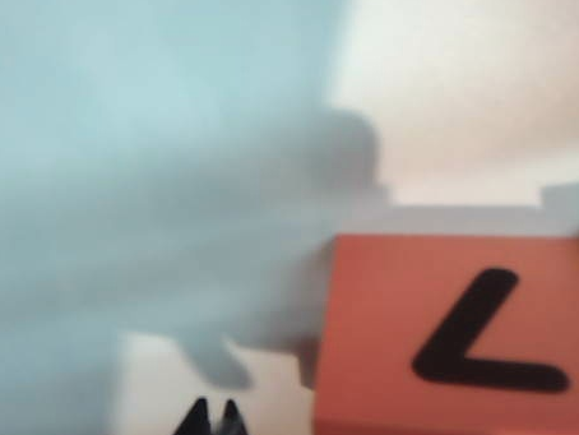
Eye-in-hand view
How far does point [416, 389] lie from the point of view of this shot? approximately 8.9 centimetres
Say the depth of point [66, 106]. approximately 12.2 centimetres
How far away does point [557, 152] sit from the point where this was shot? approximately 11.2 centimetres
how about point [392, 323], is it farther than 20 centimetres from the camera no
